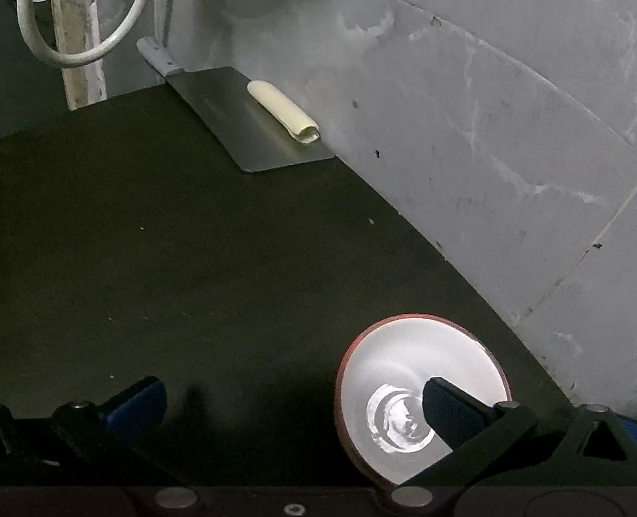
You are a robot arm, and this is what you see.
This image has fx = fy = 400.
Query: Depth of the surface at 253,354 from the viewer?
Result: Depth: 20.6 centimeters.
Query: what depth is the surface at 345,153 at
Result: Looks like 32.4 centimeters.
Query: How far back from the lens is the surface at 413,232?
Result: About 28.9 centimeters from the camera.
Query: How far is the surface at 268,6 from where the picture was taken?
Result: Looks like 31.5 centimeters.
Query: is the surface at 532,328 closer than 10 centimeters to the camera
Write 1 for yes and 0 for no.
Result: 0
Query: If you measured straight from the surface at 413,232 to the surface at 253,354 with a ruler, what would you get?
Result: Close to 15.1 centimeters.
